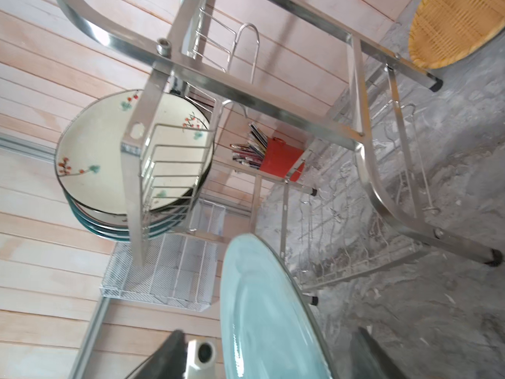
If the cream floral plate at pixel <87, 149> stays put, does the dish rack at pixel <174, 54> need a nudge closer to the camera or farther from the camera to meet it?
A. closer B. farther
B. farther

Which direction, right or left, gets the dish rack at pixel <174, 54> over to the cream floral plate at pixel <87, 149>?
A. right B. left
B. left

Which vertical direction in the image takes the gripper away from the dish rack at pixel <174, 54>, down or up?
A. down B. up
A. down

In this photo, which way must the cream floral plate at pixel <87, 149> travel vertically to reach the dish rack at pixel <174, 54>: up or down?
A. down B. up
B. up

